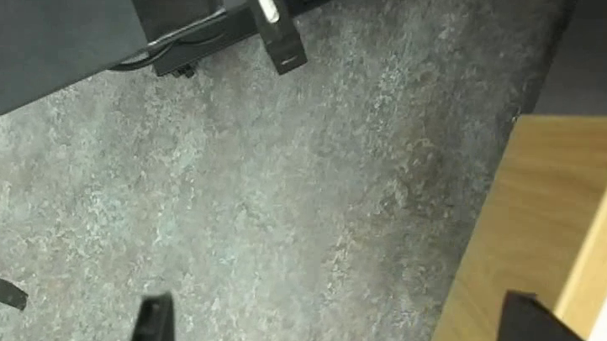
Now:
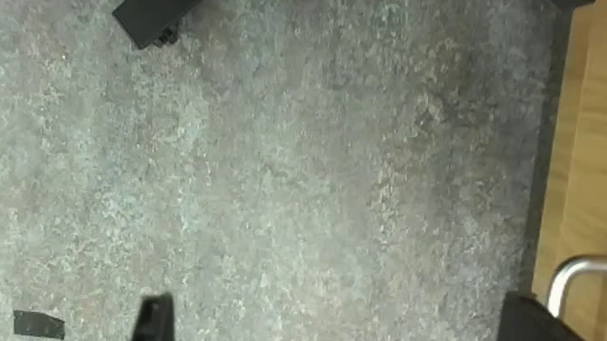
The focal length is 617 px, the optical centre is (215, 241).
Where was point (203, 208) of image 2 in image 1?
[179, 227]
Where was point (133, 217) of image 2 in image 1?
[114, 219]
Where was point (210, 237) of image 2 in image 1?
[178, 254]
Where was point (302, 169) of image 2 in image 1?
[273, 216]
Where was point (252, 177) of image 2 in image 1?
[228, 212]
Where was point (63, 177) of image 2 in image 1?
[60, 166]
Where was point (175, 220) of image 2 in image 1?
[151, 231]
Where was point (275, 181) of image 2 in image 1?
[247, 221]
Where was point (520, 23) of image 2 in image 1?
[489, 142]
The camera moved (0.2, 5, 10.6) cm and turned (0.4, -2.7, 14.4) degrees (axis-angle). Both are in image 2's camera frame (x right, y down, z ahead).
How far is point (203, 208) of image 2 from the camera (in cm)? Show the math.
Match in image 1: (179, 227)
Lens distortion: small
With the camera's turn undone = (179, 227) rotated by (-0.4, 2.7, -14.4) degrees = (206, 237)
Parallax in y = 237 - 208 = 29 px
Pixels from centre = 237 - 241 = -4 px
Depth = (focal length · move down - pixels from centre · move ahead) / parallax = (617 · 5 - (-4) · 10.6) / 29 = (3085 - (-42.4)) / 29 = 3127.4 / 29 = 107.8 cm
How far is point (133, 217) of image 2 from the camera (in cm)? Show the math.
Match in image 1: (114, 219)
Lens distortion: small
With the camera's turn undone = (114, 219) rotated by (-0.4, 2.7, -14.4) degrees = (142, 245)
Parallax in y = 245 - 217 = 28 px
Pixels from centre = 245 - 241 = 4 px
Depth = (focal length · move down - pixels from centre · move ahead) / parallax = (617 · 5 - 4 · 10.6) / 28 = (3085 - 42.4) / 28 = 3042.6 / 28 = 108.7 cm
